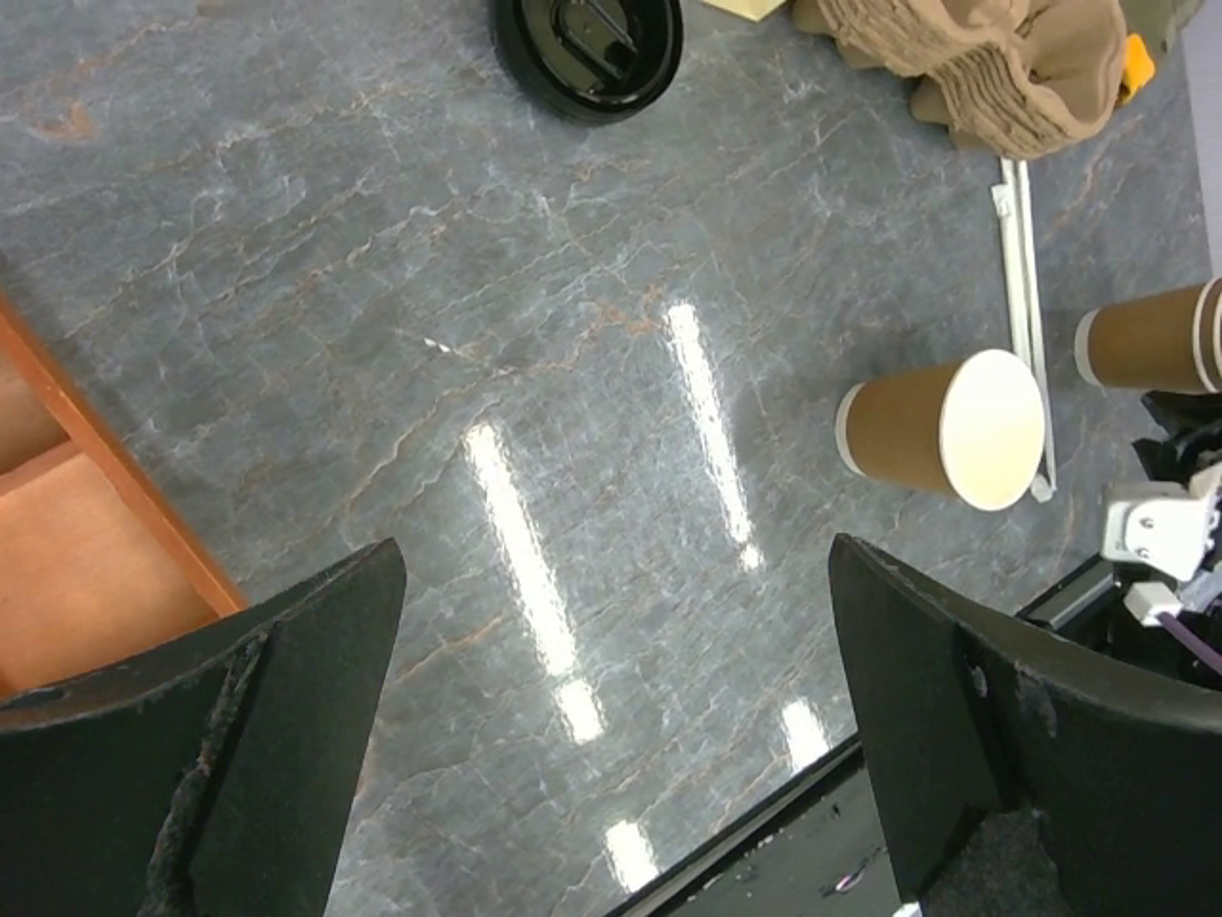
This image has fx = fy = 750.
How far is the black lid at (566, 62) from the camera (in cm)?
36.9
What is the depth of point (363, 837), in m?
0.34
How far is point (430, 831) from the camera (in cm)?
36.0
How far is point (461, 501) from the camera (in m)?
0.36
